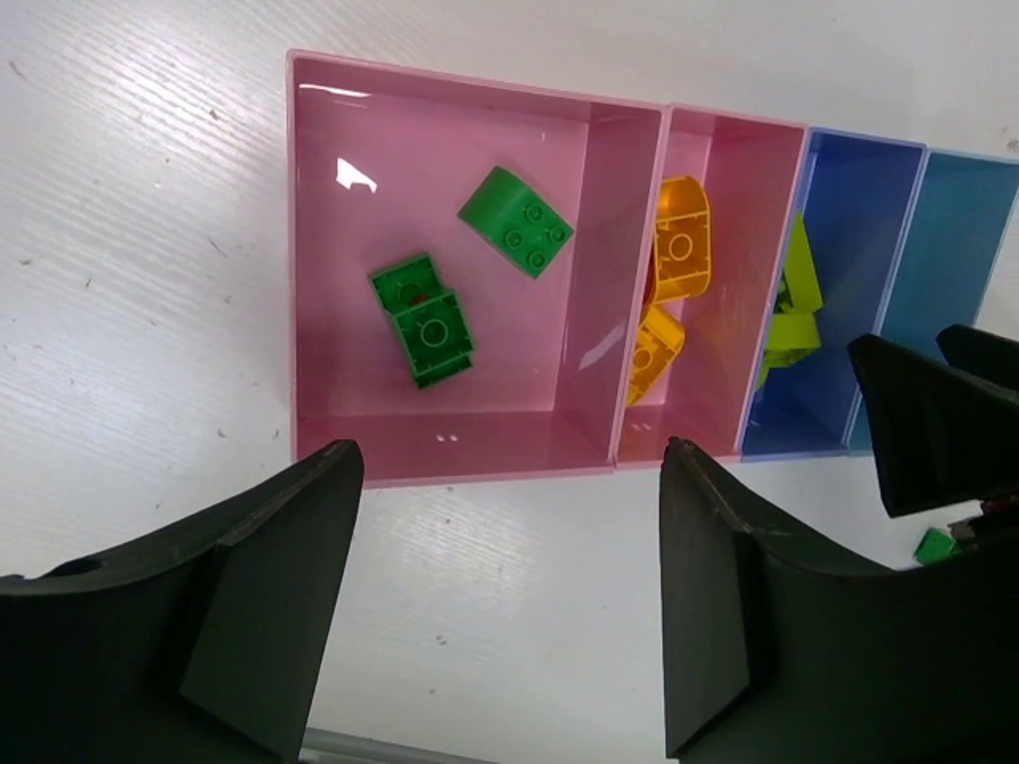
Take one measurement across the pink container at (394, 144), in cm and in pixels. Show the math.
Actual span ~ 16.3 cm
Edges: (293, 262), (638, 314)
Apparent span = sqrt((638 - 293)**2 + (314 - 262)**2) = 349 px
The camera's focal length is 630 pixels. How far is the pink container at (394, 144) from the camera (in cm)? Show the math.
Depth = focal length * actual span / apparent span = 630 * 16.3 / 349 = 29.4 cm
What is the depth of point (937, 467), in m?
0.25
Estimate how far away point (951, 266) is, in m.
0.37
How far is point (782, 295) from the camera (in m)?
0.36
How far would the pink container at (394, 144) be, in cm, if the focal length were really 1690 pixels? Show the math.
Depth = focal length * actual span / apparent span = 1690 * 16.3 / 349 = 78.9 cm
